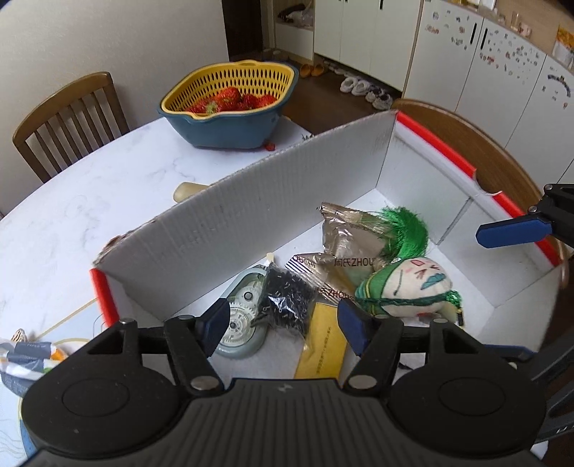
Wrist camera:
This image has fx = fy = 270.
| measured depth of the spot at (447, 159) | 19.5 cm |
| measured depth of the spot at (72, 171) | 35.4 cm |
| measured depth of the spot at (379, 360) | 7.0 cm |
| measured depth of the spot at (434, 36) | 109.9 cm |
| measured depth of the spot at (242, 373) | 19.9 cm |
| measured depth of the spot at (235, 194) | 17.9 cm |
